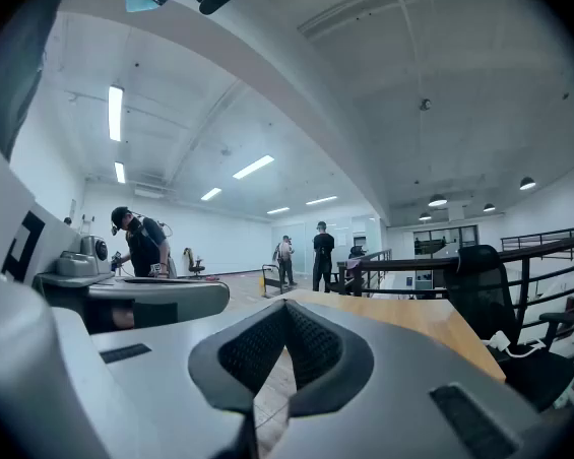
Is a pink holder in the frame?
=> No.
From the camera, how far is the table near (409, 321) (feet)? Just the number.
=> 1.9
